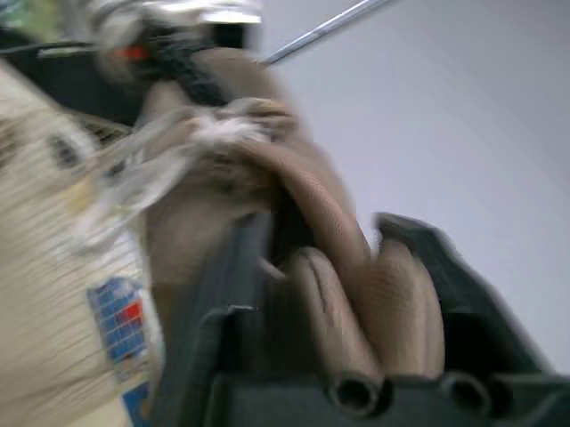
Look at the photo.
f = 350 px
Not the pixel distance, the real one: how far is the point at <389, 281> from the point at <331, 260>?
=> about 1.7 cm
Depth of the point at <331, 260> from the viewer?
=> about 8.0 cm
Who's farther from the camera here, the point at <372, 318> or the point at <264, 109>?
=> the point at <264, 109>
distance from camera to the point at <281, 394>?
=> about 5.5 cm
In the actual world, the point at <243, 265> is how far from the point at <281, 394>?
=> about 2.5 cm
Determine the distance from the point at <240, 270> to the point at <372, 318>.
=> about 2.7 cm
